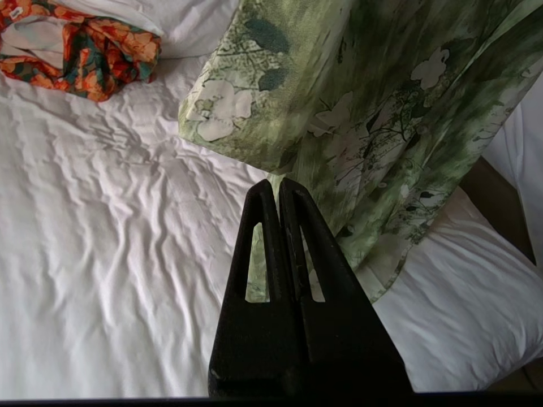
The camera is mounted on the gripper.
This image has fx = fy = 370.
More than 60 centimeters between the camera and the crumpled orange-and-dark-green patterned garment at (73,51)? Return a boolean. true
What's the as-the-crow-flies distance from the crumpled orange-and-dark-green patterned garment at (73,51) to point (119,36) in cm? about 11.6 centimeters
What's the range from the camera to point (145,282) in cm? about 63.8 centimeters
